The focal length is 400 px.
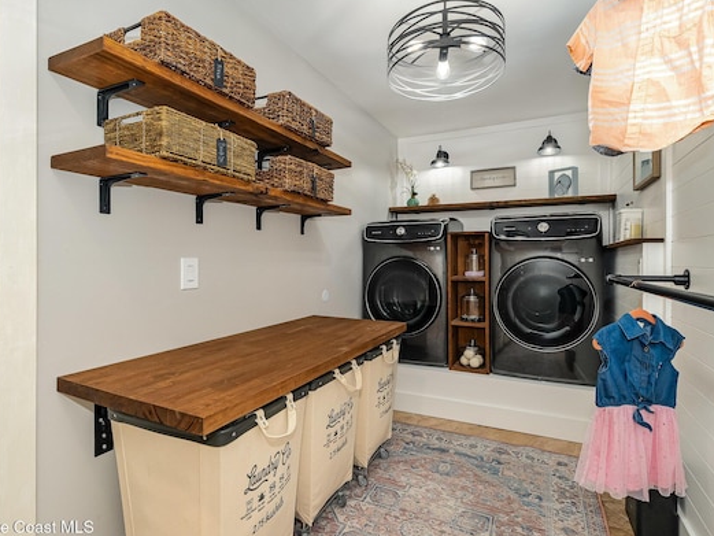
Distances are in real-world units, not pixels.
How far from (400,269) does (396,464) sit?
4.69 feet

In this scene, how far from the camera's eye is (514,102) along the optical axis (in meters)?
3.17

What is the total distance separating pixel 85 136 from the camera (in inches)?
52.2

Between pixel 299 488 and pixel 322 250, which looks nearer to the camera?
pixel 299 488

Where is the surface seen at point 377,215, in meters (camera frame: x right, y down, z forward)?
(0.18, -0.48, 3.64)

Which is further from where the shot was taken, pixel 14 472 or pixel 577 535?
pixel 577 535

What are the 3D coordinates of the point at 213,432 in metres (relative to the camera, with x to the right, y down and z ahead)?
(-0.38, 0.43, 1.05)

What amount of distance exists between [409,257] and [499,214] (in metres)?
1.07

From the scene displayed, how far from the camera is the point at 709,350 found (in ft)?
4.88

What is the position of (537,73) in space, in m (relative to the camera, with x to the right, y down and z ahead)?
(1.21, -1.31, 2.69)

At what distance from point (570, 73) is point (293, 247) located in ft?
7.14

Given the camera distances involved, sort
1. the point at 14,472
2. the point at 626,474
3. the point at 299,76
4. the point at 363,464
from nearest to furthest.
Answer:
the point at 14,472 < the point at 626,474 < the point at 363,464 < the point at 299,76

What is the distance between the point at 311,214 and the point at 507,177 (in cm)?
209

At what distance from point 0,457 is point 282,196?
128 cm

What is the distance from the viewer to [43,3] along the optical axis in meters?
1.19

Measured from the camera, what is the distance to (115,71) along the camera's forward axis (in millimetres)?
1243

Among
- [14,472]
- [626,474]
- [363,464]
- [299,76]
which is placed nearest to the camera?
[14,472]

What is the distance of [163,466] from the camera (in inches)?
45.3

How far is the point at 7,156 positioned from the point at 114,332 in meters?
0.64

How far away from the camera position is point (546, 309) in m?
2.83

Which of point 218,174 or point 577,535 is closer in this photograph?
point 218,174

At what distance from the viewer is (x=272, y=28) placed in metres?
2.18

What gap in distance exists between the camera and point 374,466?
2261mm
